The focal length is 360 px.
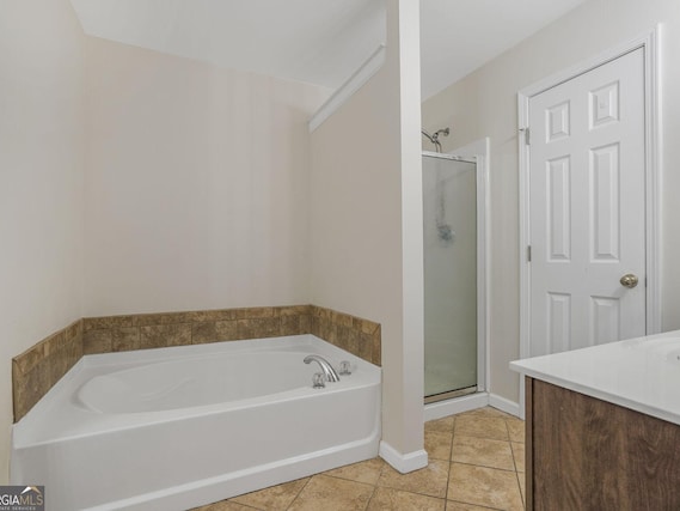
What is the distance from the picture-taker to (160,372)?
2.32m

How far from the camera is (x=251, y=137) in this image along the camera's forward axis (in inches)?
107

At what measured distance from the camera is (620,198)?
1.77m

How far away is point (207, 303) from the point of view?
2586mm

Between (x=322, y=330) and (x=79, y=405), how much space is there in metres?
1.43

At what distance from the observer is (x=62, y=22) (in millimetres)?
1890

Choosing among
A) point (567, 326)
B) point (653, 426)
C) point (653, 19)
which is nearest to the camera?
point (653, 426)

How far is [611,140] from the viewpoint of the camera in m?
1.80

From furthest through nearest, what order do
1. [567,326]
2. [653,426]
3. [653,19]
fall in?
[567,326], [653,19], [653,426]

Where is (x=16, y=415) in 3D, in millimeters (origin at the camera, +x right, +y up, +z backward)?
(-1165, -577, -1353)

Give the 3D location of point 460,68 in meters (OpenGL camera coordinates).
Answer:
(0.87, 1.34, -2.58)

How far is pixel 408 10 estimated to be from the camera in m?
1.72

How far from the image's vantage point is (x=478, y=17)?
2.04 metres

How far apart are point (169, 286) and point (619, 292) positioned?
8.67 feet

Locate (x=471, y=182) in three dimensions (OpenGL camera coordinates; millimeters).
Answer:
(932, 516, -2547)

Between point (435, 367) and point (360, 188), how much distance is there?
1289 millimetres

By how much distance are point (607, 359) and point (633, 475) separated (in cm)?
31

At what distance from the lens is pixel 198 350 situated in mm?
2531

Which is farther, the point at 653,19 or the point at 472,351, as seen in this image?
the point at 472,351

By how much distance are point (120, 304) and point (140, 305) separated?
113 mm

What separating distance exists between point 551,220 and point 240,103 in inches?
88.1

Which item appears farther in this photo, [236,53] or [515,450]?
[236,53]

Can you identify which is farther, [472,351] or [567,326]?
[472,351]
